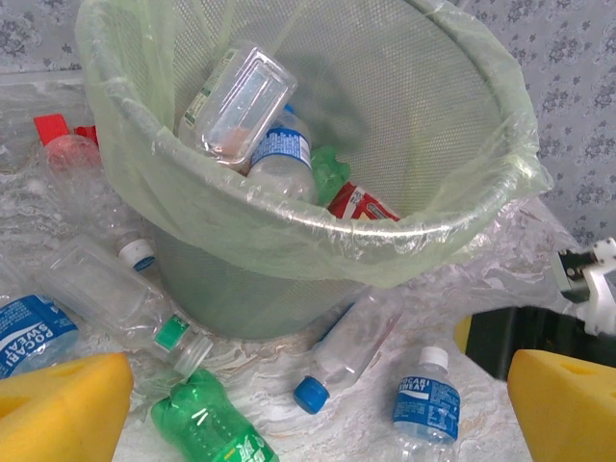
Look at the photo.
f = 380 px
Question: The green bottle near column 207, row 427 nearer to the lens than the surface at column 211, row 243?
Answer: Nope.

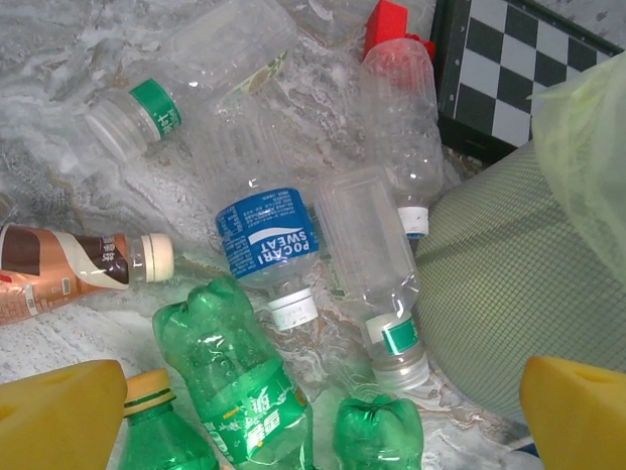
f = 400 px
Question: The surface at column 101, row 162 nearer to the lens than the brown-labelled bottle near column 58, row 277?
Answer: Nope.

